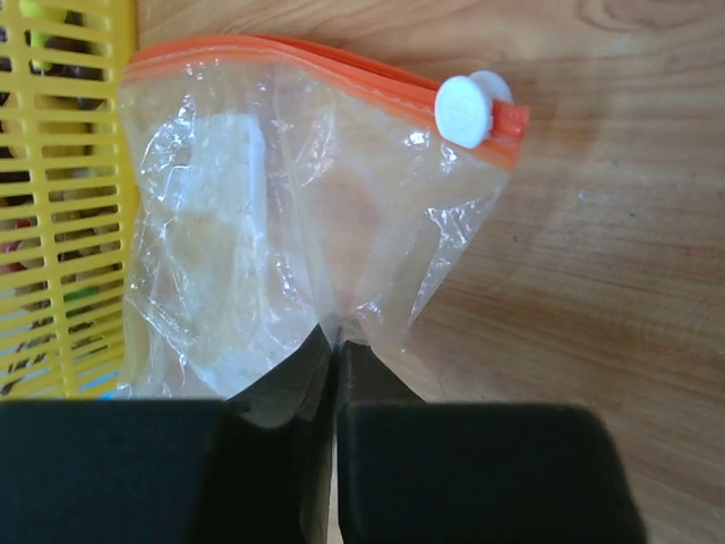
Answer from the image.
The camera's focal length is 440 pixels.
Of pixel 67,84 and pixel 125,236, which sits deeper in the scene?
Pixel 125,236.
Quick one: depth of pixel 670,472, in cm? A rough figure will do.
Approximately 10 cm.
Measured from the camera, is pixel 131,177 farther than pixel 499,275? Reply YES or NO.
YES.
